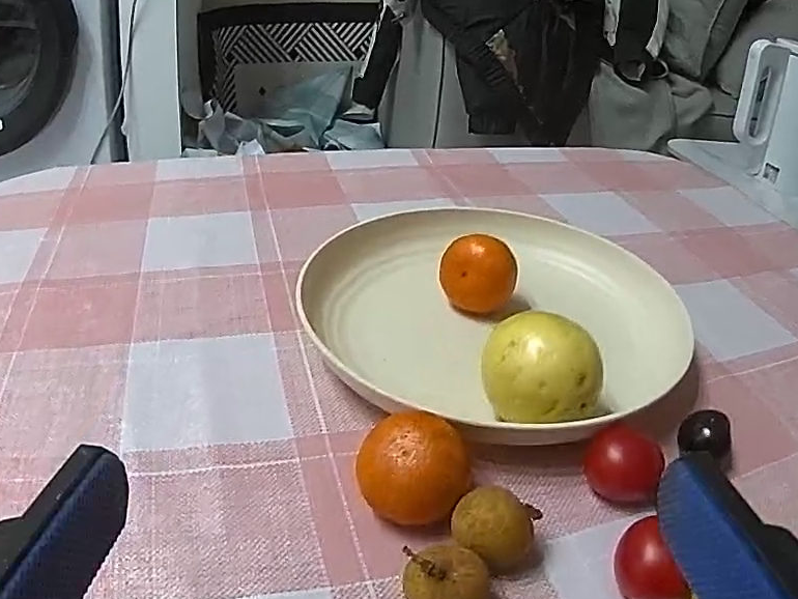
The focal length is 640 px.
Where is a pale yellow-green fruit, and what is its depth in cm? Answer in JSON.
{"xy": [543, 368], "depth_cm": 23.6}
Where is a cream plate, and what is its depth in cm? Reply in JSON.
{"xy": [376, 316], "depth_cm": 33.2}
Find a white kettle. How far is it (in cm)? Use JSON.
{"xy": [797, 87], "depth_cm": 78.8}
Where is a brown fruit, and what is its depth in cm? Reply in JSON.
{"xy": [491, 522], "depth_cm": 19.6}
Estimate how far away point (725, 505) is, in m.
0.09
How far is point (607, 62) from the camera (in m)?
1.25
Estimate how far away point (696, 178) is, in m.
0.58
